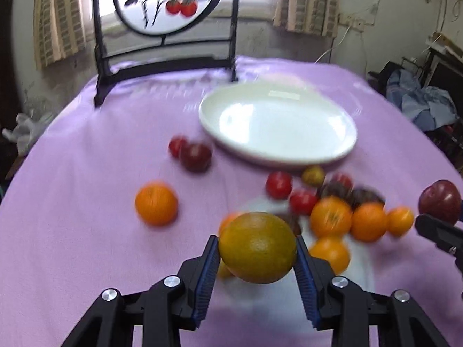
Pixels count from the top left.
Set the gripper width for the dark red tomato located at (x=278, y=183): how wide is it? Give it in mm. Answer in JSON. -> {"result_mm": 28}
What depth does the camera see the dark red tomato located at (x=278, y=183) at? Give it in mm. Answer in JSON. -> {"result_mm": 229}
